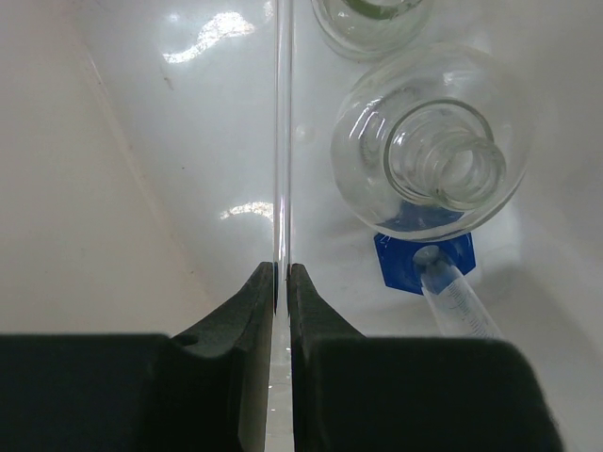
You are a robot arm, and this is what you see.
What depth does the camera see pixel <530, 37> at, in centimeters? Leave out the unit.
14.1

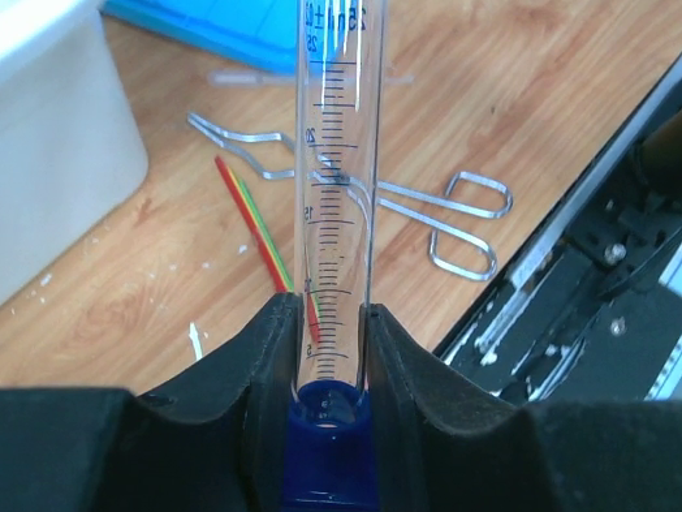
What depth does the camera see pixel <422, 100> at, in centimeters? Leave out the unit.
39.1

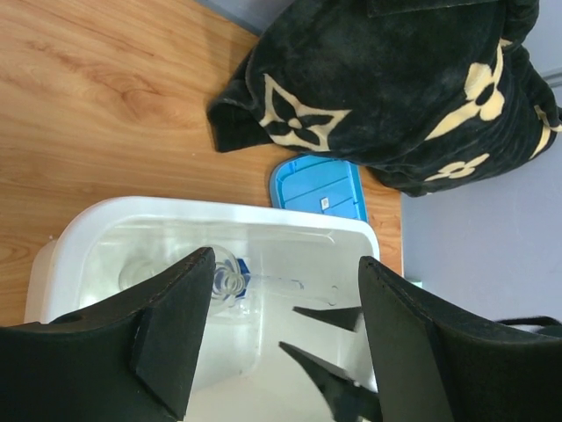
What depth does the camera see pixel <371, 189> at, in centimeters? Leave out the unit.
75.5

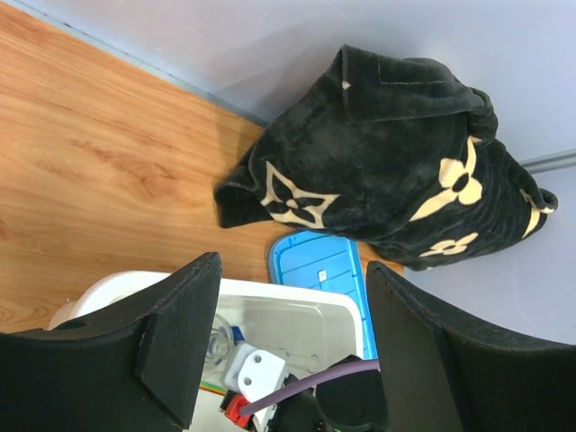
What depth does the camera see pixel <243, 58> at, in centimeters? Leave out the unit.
49.0

